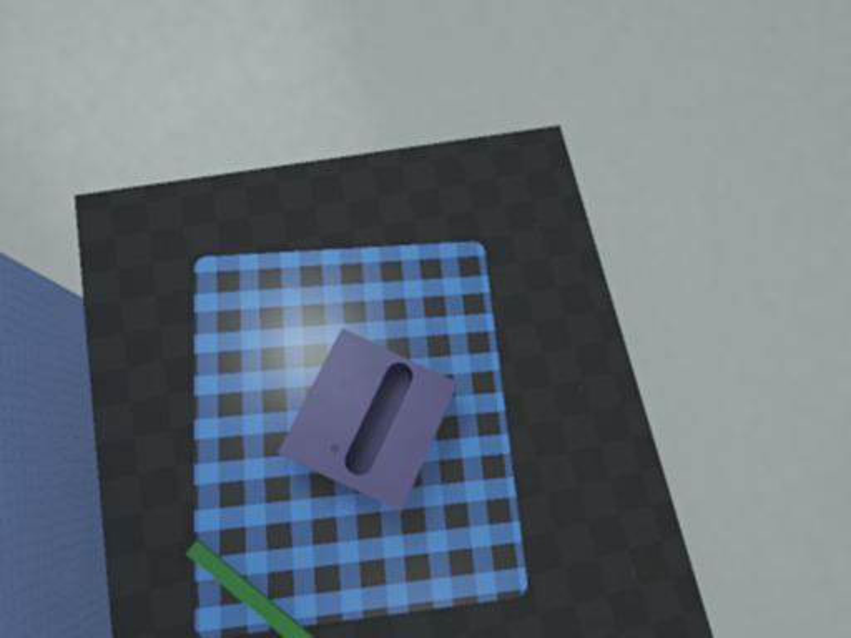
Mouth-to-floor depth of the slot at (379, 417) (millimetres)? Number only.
47
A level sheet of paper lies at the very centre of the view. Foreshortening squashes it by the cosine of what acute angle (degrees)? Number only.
15
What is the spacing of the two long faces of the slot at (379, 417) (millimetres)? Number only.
32
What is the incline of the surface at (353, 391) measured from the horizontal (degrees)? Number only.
1
